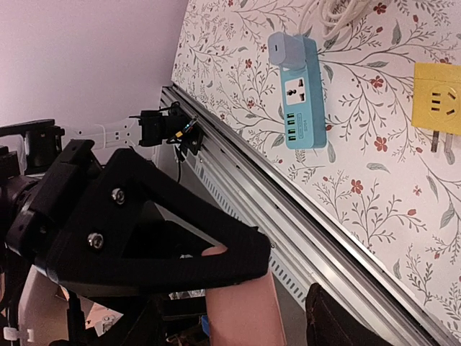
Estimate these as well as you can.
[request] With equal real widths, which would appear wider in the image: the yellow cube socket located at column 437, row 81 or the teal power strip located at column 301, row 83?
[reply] the yellow cube socket
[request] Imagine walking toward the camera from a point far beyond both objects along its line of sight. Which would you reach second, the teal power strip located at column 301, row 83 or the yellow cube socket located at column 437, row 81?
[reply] the yellow cube socket
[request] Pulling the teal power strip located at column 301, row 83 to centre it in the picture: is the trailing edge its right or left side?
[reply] right
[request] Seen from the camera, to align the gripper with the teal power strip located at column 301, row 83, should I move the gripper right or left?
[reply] right
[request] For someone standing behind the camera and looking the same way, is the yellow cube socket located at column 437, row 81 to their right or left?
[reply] right
